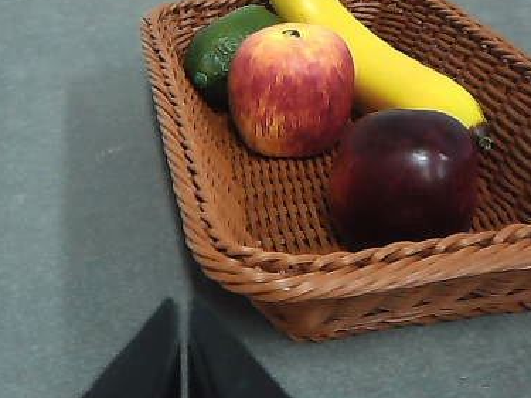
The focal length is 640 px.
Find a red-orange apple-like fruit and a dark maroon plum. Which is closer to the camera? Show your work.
Red-orange apple-like fruit: pixel (290, 89), depth ≈ 32.7 cm
Dark maroon plum: pixel (404, 177), depth ≈ 26.1 cm
Comparison: 26.1 < 32.7
Answer: dark maroon plum
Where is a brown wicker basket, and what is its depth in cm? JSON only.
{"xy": [387, 281], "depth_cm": 21.0}
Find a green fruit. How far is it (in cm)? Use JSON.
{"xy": [224, 50], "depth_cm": 38.7}
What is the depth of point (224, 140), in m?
0.379
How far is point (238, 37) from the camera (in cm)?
38.7
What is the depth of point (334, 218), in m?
0.297
